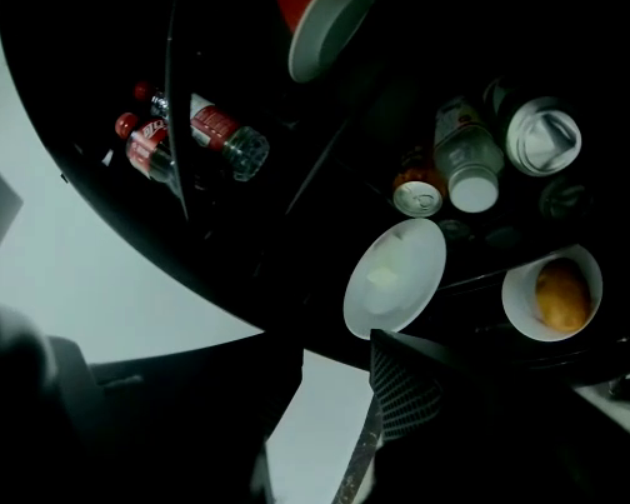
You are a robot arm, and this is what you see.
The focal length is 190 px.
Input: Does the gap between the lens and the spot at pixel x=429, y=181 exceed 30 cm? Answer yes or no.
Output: No
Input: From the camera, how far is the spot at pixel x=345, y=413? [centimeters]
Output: Approximately 46.7 cm
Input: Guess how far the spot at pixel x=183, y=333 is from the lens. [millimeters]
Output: Approximately 395 mm
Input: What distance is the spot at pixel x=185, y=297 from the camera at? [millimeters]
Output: Approximately 421 mm
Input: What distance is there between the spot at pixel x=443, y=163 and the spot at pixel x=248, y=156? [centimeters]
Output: Approximately 20.7 cm
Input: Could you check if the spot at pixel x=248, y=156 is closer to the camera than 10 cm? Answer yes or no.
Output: No
